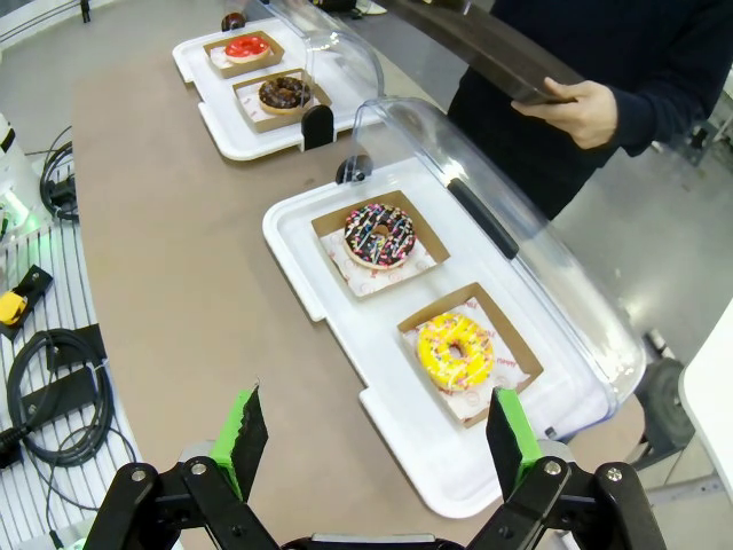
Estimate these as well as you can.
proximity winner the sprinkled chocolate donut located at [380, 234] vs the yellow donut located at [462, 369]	the yellow donut
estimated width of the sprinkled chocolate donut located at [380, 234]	90 mm
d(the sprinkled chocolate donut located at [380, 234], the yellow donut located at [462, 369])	200 mm
